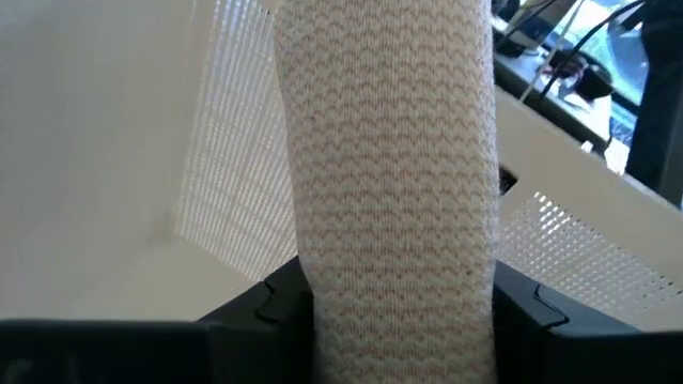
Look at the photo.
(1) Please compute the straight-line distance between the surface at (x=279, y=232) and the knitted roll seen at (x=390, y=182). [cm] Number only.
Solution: 18.8
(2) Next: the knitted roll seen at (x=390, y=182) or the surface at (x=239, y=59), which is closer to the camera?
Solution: knitted roll seen at (x=390, y=182)
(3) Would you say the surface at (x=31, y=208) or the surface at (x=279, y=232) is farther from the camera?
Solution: surface at (x=279, y=232)
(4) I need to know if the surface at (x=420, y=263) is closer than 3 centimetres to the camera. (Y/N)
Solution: N
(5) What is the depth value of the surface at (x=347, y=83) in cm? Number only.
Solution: 6.6
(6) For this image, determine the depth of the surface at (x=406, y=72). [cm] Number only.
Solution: 6.5
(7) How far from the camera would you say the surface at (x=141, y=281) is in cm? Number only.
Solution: 23.2
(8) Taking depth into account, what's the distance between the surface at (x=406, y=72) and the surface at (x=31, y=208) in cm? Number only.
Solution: 19.3
